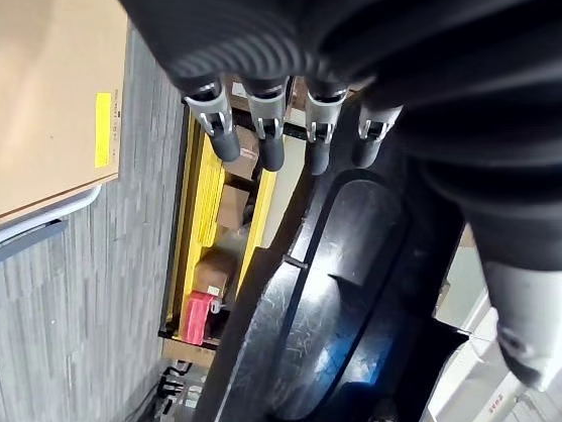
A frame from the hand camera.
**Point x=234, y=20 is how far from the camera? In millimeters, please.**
Point x=234, y=20 sits about 75 millimeters away.

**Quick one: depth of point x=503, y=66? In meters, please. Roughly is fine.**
Close to 0.08 meters.

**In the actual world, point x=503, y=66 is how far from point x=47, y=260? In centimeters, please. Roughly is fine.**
About 123 centimeters apart.

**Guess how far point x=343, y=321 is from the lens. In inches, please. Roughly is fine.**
The depth is 11 inches.

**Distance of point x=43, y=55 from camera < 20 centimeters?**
no

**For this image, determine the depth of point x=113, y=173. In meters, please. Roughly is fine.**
0.55 meters from the camera.

